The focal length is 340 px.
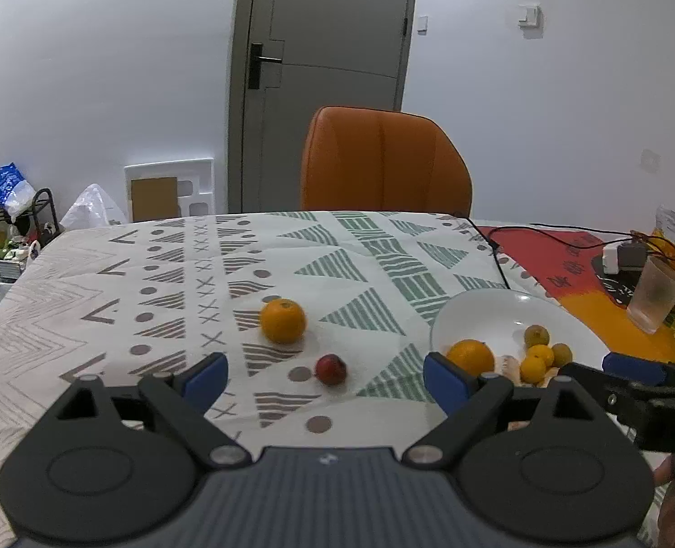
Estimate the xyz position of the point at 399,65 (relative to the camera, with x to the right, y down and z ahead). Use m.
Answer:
(0.333, -1.096, 1.504)

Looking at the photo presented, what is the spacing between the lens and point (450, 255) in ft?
1.477

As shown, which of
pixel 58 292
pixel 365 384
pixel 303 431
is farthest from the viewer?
pixel 58 292

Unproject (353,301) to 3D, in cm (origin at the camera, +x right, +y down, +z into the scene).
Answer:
(1.6, 2.7, 33.4)

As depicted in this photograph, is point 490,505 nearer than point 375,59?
Yes

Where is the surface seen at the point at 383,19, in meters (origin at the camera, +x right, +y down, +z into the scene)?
(0.248, -1.299, 1.342)

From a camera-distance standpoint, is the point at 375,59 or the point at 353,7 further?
the point at 375,59

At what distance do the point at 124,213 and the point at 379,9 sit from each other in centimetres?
166.1

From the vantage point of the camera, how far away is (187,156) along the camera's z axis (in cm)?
144.7

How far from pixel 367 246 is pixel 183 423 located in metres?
0.381

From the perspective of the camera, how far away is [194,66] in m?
1.225

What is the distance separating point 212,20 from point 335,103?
75.1 centimetres

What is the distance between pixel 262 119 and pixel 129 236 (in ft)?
4.184

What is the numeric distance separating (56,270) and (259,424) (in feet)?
1.094

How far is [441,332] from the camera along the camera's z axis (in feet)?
0.847

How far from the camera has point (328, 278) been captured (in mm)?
365

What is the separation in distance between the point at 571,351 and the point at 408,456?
311 millimetres

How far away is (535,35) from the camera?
74.0cm

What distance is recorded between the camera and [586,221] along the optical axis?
2.459ft

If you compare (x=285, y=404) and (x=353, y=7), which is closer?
(x=285, y=404)

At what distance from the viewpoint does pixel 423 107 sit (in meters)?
1.450

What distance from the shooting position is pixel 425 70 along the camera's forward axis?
136.5cm

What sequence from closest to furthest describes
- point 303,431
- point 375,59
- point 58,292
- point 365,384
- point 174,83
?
point 303,431 < point 365,384 < point 58,292 < point 174,83 < point 375,59
